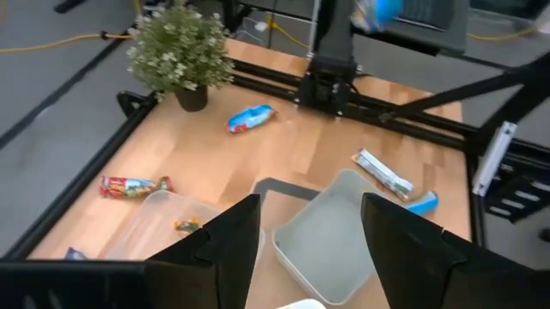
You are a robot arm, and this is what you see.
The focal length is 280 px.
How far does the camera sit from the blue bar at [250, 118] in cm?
62.6
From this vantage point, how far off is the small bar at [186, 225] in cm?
46.9
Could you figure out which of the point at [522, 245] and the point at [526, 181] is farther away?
point at [522, 245]
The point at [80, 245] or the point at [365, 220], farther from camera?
point at [80, 245]
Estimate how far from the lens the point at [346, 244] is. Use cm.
48.7
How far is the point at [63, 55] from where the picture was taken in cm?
206.9
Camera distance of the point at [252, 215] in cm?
8.6
